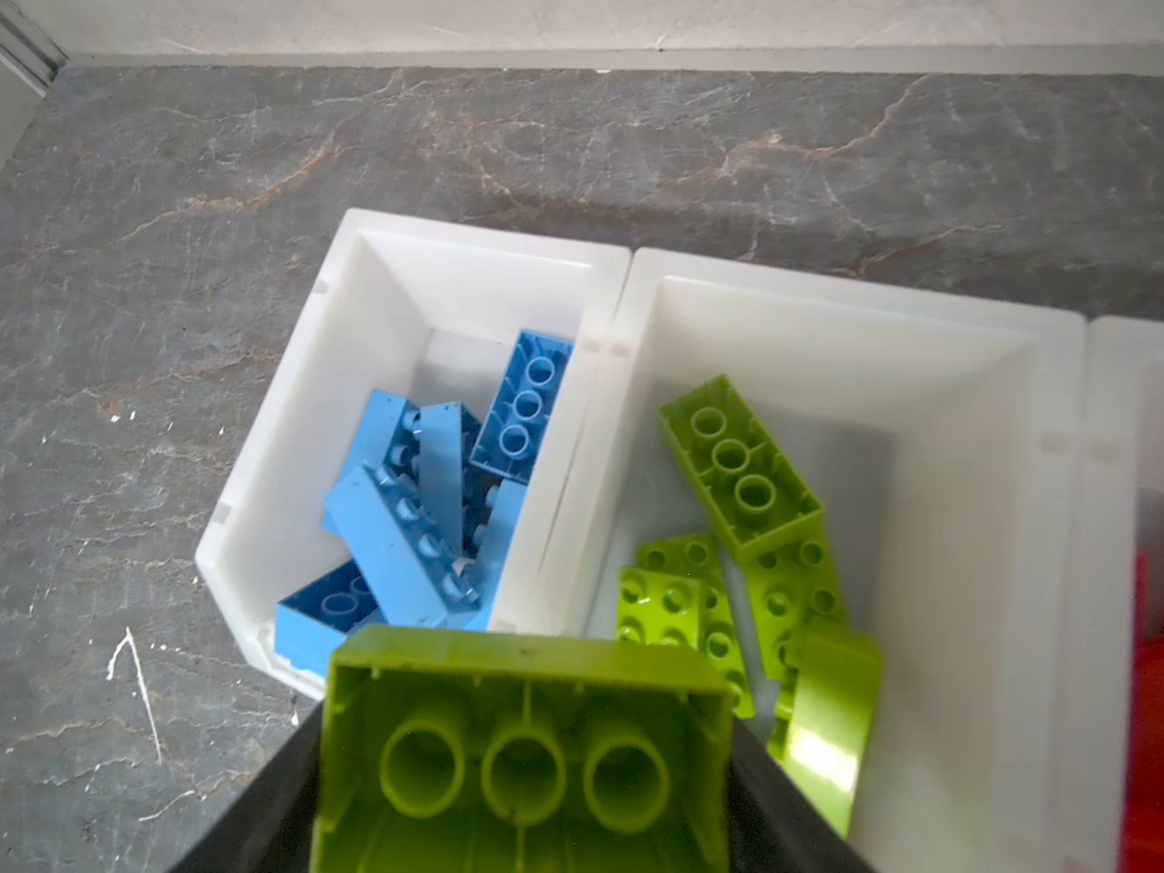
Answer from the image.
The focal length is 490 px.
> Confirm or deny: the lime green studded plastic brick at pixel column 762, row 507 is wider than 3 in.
no
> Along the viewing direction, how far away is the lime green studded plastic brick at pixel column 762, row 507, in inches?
6.7 in
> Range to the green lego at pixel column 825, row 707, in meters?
0.155 m
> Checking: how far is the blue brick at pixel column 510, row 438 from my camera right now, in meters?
0.215 m
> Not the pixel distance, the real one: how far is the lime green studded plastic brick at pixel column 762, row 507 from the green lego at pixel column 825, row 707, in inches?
2.4 in
